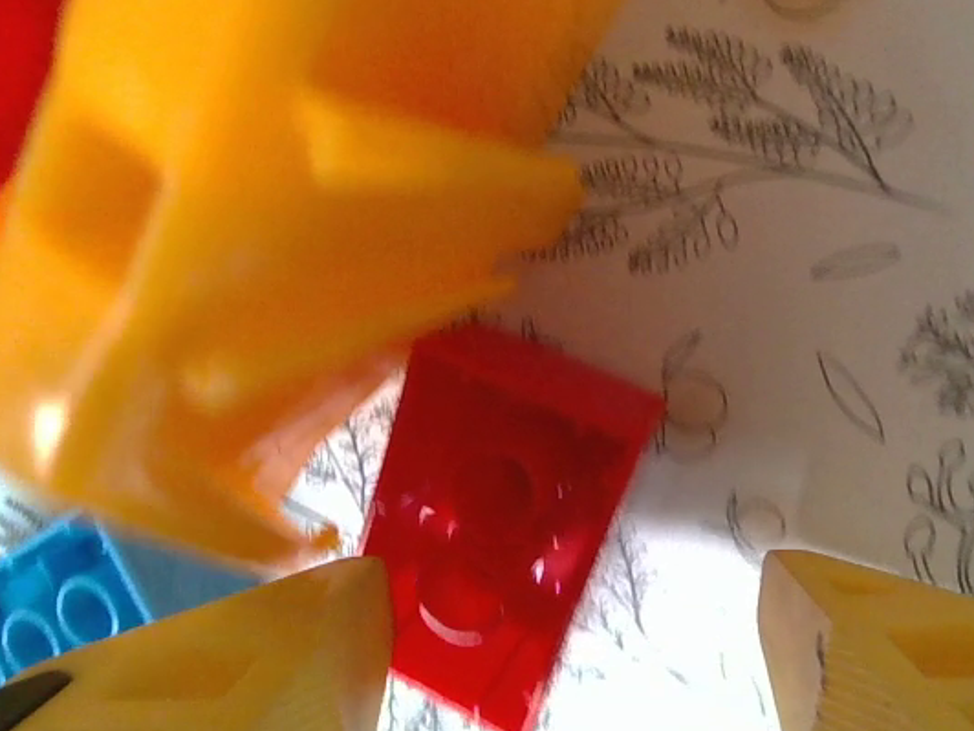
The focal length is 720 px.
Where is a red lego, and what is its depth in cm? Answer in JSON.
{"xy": [515, 447], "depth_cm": 9.2}
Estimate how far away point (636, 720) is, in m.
0.12
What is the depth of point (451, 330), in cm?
10.4
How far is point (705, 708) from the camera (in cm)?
11.1
